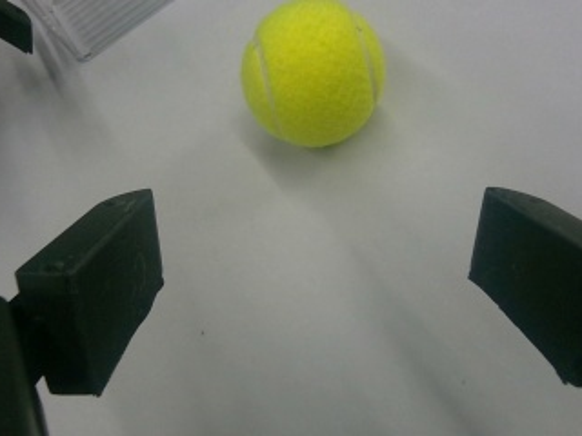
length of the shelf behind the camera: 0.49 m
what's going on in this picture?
a bright yellow-green tennis ball sits on a white surface, with dark gripper fingers at the sides and part of a clear ridged plastic item in the top left corner.
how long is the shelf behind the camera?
0.49 m
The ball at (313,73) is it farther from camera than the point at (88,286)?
Yep
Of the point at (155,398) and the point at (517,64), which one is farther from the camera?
The point at (517,64)
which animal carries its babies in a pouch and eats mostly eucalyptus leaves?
that's the koala.
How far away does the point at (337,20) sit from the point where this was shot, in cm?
16.0 cm
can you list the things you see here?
a tennis ball, dark gripper fingers, a clear ridged plastic item and a white surface.
